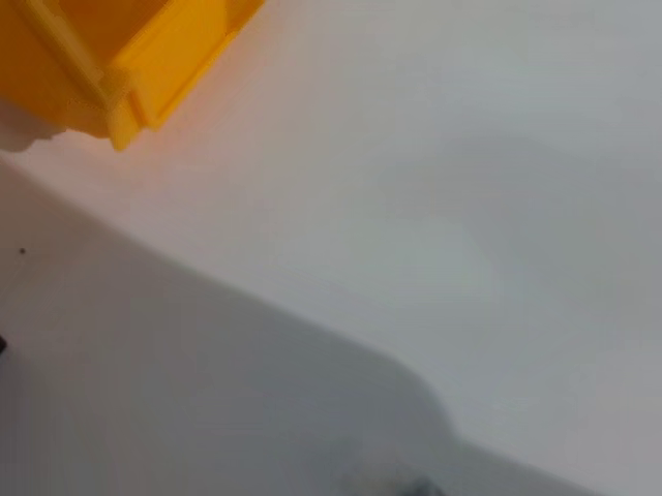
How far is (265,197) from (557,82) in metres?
0.148

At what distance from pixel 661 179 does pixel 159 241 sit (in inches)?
8.29

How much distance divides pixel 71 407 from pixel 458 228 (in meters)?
0.155

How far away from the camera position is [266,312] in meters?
0.228

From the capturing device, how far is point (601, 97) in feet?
0.950

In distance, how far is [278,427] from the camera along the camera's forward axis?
0.210 meters

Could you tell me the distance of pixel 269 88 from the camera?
0.274 metres

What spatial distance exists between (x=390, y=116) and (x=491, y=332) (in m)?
0.103

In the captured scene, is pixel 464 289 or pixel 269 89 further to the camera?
pixel 269 89

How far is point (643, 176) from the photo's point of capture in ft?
0.893

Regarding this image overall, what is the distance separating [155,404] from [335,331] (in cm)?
6.6

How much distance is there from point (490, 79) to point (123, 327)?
19.2 cm

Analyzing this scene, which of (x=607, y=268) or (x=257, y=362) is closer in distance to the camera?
(x=257, y=362)

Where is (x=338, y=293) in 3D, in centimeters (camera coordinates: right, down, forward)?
(0.5, 1.6, 23.4)

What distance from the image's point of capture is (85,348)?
21.7 cm

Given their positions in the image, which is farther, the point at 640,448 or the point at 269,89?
the point at 269,89

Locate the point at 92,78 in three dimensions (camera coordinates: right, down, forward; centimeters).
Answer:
(-6.7, -5.0, 18.4)

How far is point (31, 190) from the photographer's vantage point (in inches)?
9.54

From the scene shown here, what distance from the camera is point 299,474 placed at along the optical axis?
204mm

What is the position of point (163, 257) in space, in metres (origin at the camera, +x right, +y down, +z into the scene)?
(-0.059, 0.003, 0.234)

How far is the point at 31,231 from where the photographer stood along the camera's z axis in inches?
9.23
